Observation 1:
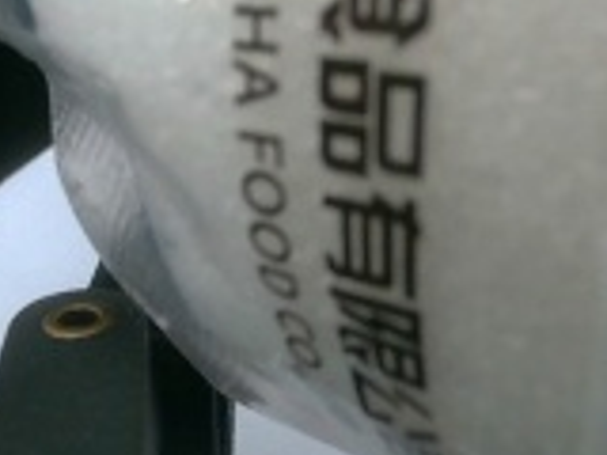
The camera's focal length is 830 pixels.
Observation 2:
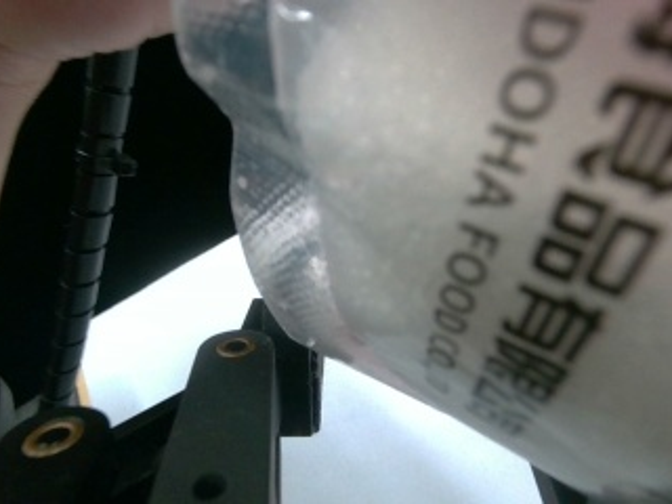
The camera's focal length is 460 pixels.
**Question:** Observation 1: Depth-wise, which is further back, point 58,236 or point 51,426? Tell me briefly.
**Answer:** The more distant is point 58,236.

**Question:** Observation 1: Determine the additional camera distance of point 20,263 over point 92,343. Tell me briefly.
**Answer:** Roughly 10.4 inches farther from the camera.

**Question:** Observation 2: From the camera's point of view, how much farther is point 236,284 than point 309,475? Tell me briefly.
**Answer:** Looks like 5.2 inches.

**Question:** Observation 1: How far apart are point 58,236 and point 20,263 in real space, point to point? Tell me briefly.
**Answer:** Looks like 0.8 inches.

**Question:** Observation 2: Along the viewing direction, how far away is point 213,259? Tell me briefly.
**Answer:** It's roughly 15.8 inches from the lens.

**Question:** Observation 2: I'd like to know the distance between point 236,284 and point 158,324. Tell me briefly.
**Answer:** Roughly 2.6 inches in a straight line.

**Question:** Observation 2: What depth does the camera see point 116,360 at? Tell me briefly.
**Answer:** The camera is 13.6 inches from point 116,360.

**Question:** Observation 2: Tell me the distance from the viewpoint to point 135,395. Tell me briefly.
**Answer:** Depth: 12.3 inches.

